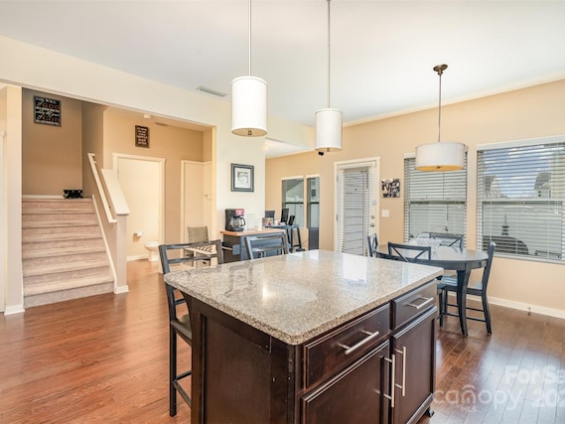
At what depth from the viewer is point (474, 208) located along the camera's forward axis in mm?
3953

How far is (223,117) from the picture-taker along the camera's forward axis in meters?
4.46

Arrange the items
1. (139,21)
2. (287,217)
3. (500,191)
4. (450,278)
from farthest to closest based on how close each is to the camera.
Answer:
(287,217)
(500,191)
(450,278)
(139,21)

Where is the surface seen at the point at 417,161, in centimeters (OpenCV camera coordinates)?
(144, -54, 315)

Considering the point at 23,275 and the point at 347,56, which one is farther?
the point at 23,275

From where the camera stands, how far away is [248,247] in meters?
2.21

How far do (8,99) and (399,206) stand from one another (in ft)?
16.7

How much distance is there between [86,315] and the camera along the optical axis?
3400 mm

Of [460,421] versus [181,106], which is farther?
[181,106]

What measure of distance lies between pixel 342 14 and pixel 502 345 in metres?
3.19

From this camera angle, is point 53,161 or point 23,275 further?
point 53,161

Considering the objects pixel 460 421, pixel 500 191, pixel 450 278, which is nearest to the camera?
pixel 460 421

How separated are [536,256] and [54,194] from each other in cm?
756

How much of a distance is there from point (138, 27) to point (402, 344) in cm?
312

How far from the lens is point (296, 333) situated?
917 millimetres

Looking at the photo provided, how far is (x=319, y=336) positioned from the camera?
101 cm

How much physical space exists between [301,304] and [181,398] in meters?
1.40

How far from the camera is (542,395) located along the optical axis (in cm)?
199

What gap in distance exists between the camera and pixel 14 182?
3.39m

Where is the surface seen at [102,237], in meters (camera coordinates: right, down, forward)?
(-2.83, 0.41, 4.81)

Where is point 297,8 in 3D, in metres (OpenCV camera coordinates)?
(0.12, -1.55, 2.28)

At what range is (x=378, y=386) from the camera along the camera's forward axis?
51.7 inches

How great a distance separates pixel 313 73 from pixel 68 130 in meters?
5.00
